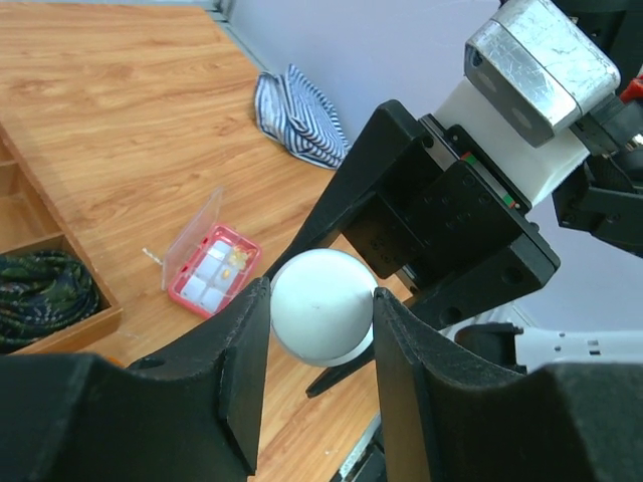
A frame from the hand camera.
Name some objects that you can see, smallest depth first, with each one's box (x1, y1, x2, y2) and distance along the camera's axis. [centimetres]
1. dark green camouflage cloth: [0, 250, 99, 352]; 29.0 cm
2. wooden box: [0, 127, 122, 353]; 37.1 cm
3. red plastic box: [164, 191, 261, 318]; 44.2 cm
4. blue striped cloth: [254, 64, 350, 169]; 63.2 cm

